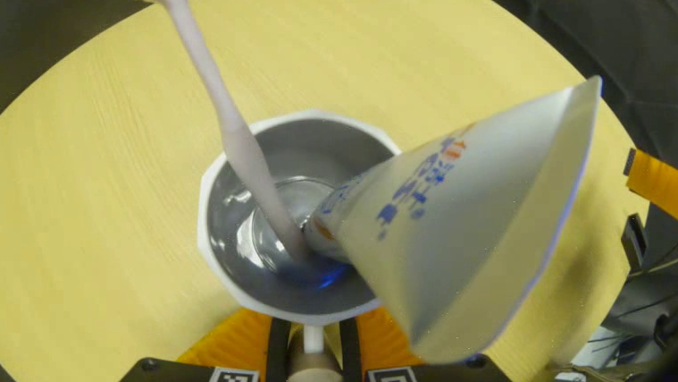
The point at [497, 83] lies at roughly 0.319 meters from the camera.
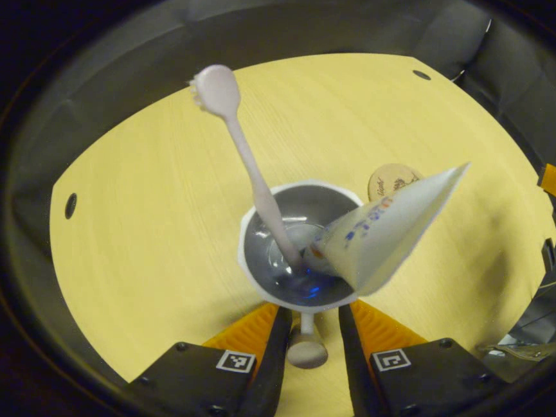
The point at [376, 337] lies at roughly 0.078 meters from the camera.
